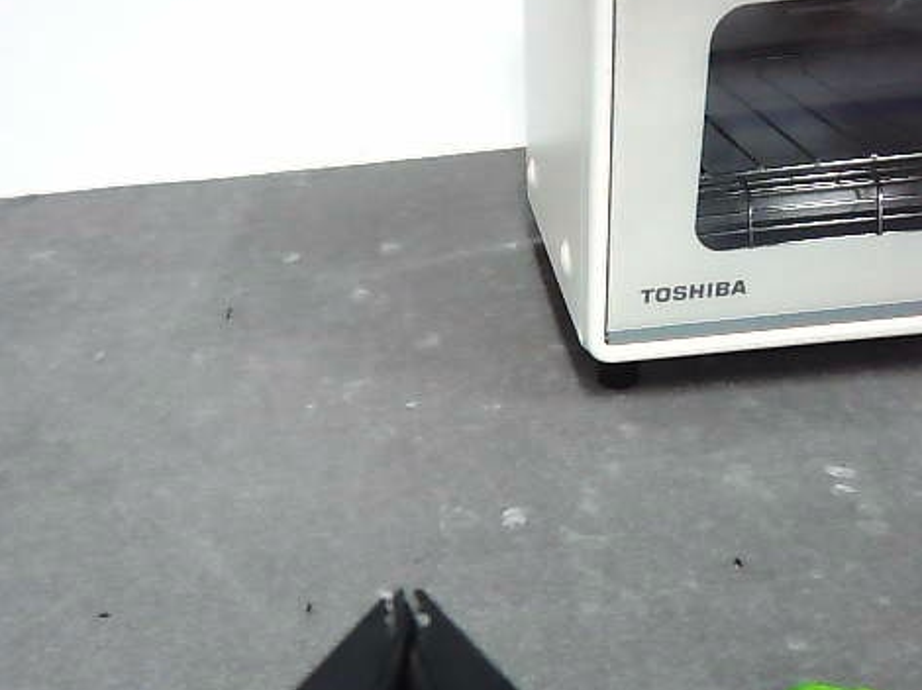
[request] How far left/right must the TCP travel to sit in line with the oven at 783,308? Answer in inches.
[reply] right: 6.0 in
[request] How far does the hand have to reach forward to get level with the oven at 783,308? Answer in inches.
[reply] roughly 9.9 in
